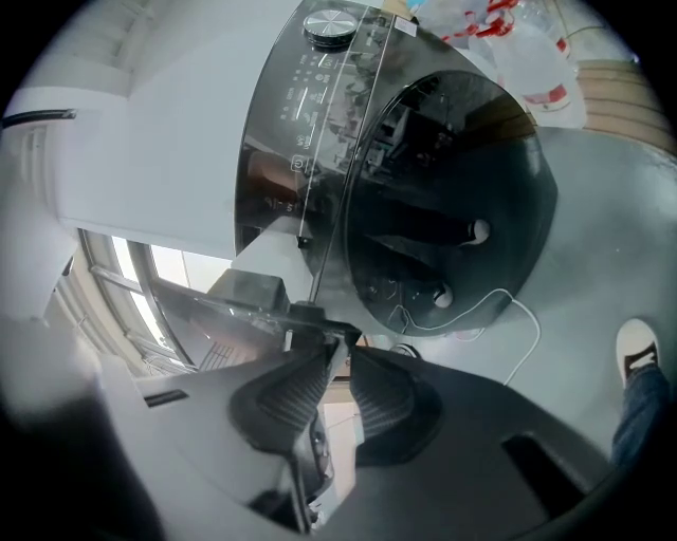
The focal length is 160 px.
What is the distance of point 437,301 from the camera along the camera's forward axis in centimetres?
47.8

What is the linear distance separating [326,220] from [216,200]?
997mm

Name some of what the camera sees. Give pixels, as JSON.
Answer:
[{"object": "control strip", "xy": [308, 107]}]

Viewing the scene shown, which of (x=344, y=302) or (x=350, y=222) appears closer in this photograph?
(x=350, y=222)

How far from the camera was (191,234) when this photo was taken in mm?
865

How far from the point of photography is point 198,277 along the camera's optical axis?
54.91 inches

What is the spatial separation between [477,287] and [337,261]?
1.448 feet

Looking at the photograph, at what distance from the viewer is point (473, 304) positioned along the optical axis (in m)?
0.389

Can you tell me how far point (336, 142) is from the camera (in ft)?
0.519

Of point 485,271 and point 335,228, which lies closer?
point 335,228

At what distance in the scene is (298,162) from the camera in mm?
167

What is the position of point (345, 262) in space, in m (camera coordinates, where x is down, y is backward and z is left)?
(-0.009, -0.233, -0.012)

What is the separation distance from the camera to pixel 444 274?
47.2 cm

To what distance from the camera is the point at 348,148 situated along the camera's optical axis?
162 millimetres

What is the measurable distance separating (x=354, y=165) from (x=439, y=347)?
2.951 feet

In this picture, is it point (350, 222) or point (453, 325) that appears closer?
point (350, 222)

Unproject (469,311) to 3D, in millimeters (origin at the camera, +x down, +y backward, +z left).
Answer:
(130, -396, -402)

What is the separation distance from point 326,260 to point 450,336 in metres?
0.775
